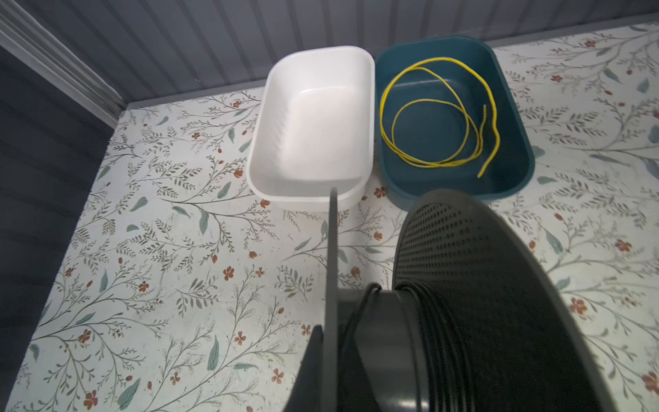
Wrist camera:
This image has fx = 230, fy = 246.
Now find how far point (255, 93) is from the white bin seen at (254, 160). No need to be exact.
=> around 0.20 metres
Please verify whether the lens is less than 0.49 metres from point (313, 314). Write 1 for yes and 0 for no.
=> 1
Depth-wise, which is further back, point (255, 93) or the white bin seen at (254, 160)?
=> point (255, 93)
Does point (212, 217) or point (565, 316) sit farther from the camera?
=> point (212, 217)
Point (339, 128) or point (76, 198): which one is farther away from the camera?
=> point (76, 198)
